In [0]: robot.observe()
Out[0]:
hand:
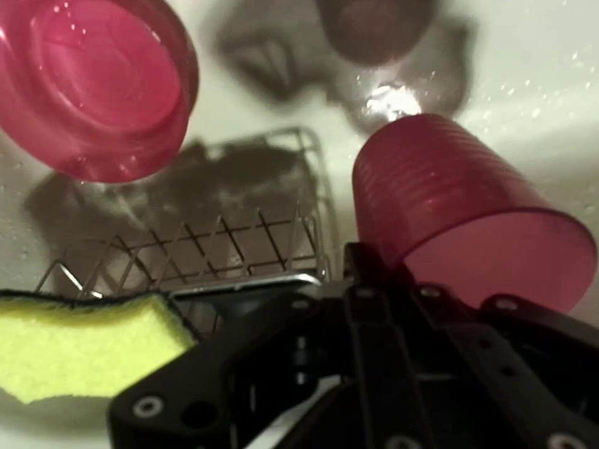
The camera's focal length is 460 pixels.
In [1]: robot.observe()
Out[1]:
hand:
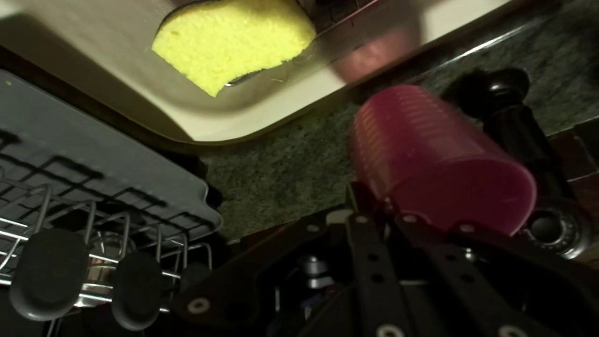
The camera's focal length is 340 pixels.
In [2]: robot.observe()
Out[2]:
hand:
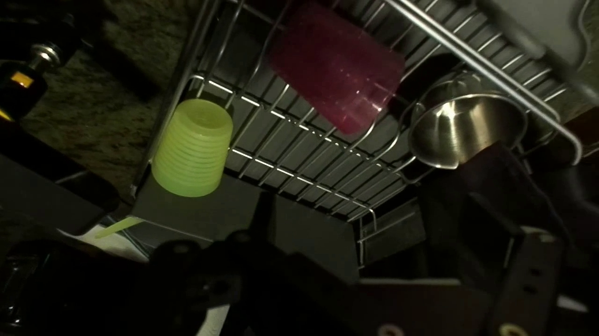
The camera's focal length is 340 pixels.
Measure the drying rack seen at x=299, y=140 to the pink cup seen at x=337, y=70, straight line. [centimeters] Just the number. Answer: 17.0
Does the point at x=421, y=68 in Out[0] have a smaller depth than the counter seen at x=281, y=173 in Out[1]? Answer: yes
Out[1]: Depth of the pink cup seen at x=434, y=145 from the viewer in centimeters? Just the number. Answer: 14.4
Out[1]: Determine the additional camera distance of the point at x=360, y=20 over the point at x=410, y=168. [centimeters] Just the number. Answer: 14.1
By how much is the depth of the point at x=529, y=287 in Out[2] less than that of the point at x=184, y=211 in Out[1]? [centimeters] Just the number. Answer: 26.9
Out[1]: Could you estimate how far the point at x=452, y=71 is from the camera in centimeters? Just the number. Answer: 30.2
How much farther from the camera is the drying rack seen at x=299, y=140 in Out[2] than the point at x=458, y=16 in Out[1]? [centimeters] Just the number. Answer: 12.3
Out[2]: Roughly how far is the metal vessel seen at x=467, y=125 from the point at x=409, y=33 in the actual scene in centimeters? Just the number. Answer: 9.8
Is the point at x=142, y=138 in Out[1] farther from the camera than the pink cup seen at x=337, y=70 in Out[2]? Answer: yes
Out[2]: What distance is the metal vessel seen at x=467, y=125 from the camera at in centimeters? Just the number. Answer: 30.9
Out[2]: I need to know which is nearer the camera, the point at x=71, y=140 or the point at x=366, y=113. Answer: point at x=366, y=113
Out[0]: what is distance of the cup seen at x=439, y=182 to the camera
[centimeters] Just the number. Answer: 14.4
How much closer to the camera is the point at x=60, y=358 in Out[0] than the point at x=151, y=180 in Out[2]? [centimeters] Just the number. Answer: 16.2
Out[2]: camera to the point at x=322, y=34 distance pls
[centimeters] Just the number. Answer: 23.7
